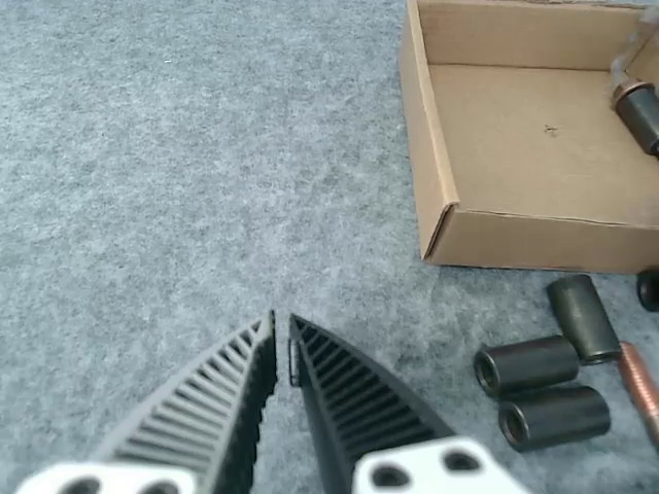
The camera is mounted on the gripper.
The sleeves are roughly 0.017 m across.
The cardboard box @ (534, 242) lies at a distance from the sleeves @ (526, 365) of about 0.054 m.
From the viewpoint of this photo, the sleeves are 0.173 m away.
